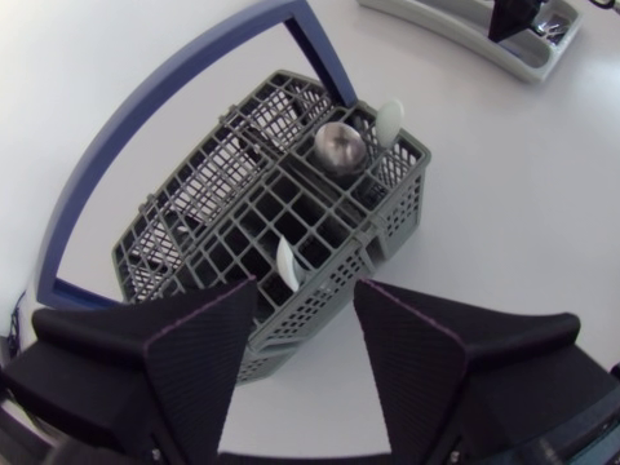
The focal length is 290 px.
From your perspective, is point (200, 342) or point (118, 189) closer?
point (200, 342)

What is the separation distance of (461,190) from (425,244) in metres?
0.066

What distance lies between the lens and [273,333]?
0.566 feet

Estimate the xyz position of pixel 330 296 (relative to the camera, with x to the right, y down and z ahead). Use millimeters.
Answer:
(14, 45, 202)

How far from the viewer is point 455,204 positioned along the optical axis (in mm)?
253

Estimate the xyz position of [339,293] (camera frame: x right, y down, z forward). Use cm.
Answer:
(2.1, 4.5, 21.1)

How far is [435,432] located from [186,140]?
45.7 cm

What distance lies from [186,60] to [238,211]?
0.103m

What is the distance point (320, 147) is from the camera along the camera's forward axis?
0.497ft

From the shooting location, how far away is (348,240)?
151mm

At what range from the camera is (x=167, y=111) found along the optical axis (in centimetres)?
45.5

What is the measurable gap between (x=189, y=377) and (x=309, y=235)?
11.2 cm

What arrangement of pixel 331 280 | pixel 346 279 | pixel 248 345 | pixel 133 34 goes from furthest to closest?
1. pixel 133 34
2. pixel 346 279
3. pixel 331 280
4. pixel 248 345

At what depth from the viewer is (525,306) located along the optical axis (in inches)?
8.00

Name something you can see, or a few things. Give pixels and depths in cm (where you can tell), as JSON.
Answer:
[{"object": "metal spoon", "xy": [341, 146], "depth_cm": 14.6}, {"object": "blue-handled grey grid basket", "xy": [202, 221]}, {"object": "white utensil handle", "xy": [289, 266], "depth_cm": 13.6}]

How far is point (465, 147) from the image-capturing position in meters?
0.264

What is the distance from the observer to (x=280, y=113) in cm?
19.5

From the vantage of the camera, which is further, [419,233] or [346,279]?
[419,233]
